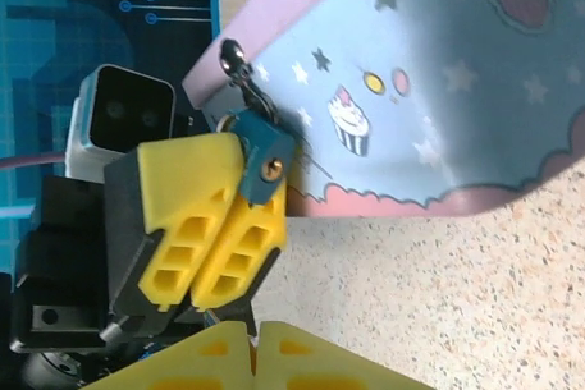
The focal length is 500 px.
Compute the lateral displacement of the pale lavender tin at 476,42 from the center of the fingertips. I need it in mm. right 46
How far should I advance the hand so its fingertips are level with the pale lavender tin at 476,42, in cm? 3.6
